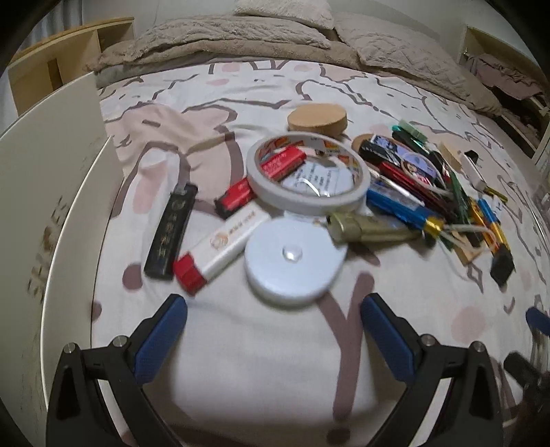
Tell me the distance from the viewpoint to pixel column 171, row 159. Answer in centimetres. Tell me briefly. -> From the viewpoint of this photo, pixel column 171, row 159 is 17.2cm away.
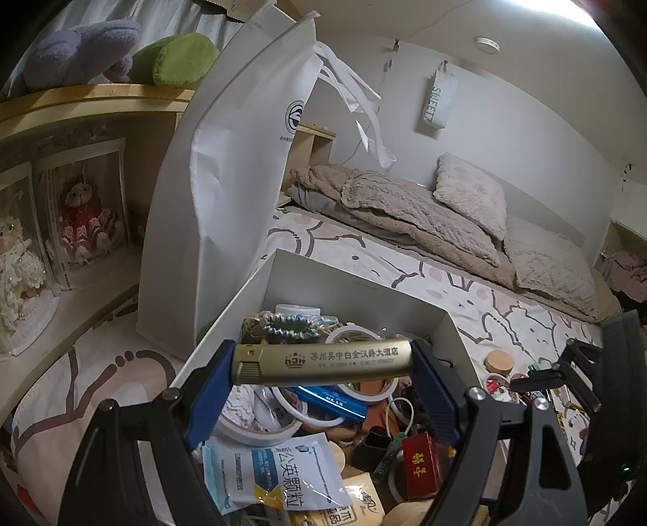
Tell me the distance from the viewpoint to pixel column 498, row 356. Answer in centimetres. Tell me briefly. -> From the viewpoint of this photo, pixel column 498, row 356 is 39.8cm away.
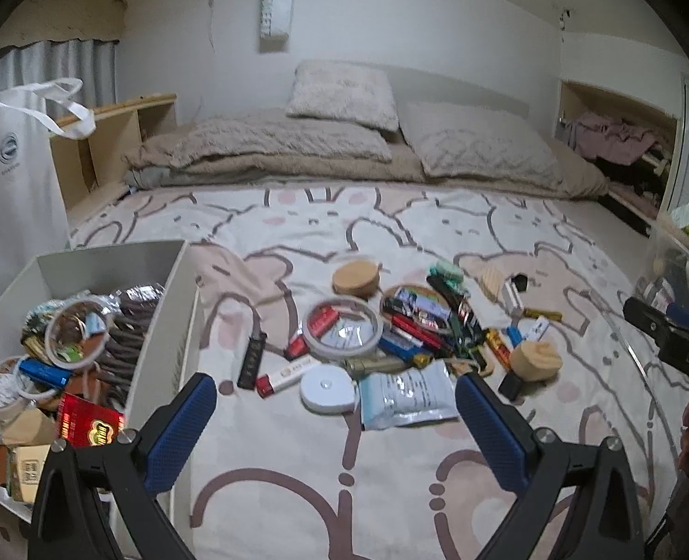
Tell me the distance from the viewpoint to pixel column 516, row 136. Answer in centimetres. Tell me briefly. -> From the viewpoint of this photo, pixel column 516, row 136 is 88.1cm away.
